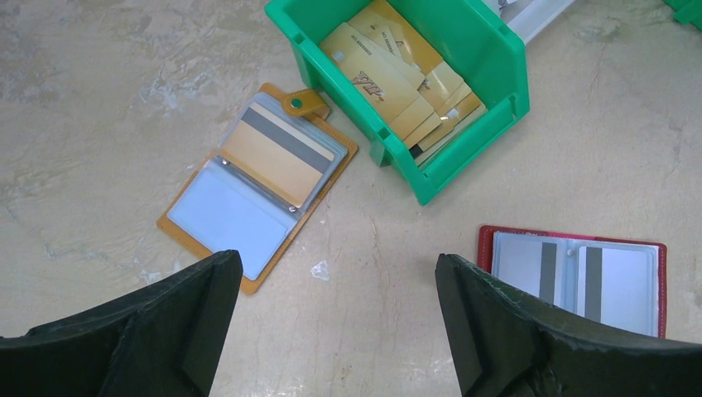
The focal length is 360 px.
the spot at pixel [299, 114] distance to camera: 29.3cm.
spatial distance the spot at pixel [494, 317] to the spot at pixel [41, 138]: 40.0cm.
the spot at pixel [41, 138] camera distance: 31.6cm.
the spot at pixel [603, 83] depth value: 32.4cm.
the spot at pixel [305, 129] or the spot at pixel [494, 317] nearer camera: The spot at pixel [494, 317].
